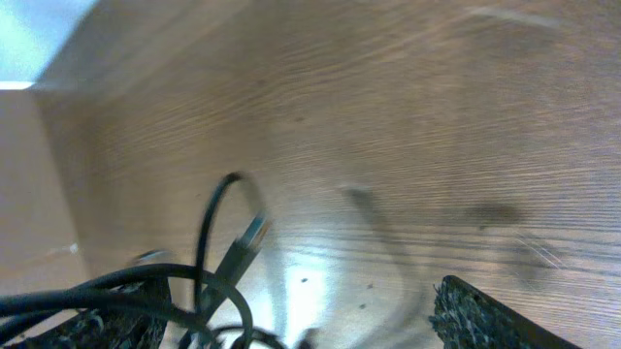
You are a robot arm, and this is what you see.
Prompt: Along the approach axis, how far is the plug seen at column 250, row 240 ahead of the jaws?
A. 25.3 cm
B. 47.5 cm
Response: A

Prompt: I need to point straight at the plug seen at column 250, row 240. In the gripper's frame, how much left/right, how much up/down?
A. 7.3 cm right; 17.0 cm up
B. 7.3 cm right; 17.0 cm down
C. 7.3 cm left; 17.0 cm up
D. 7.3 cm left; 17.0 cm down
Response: D

